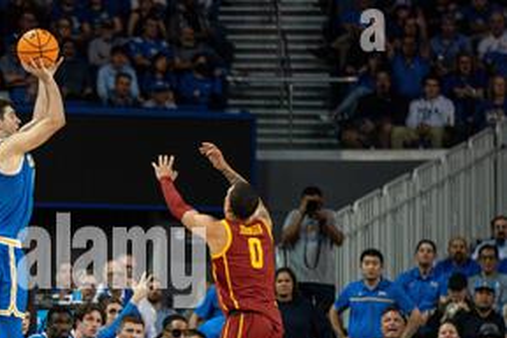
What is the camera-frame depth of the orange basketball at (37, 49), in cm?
1165.6
